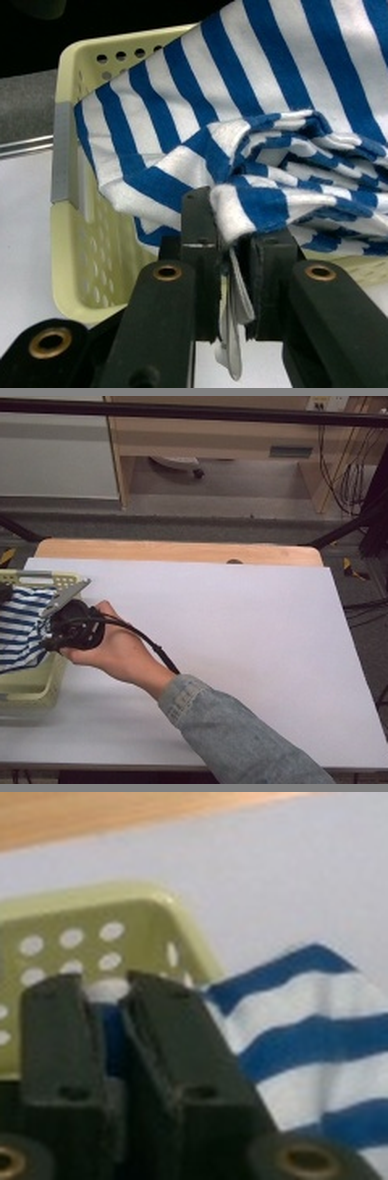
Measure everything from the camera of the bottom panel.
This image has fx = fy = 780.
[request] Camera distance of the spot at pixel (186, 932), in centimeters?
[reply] 27 centimeters
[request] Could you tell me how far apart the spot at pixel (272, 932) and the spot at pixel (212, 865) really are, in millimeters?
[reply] 55 millimeters
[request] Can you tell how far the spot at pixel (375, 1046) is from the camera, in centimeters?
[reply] 16 centimeters
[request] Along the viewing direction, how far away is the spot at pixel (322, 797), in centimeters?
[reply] 47 centimeters
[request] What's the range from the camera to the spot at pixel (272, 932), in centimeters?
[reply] 39 centimeters
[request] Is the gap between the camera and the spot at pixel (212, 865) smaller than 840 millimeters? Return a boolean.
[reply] true
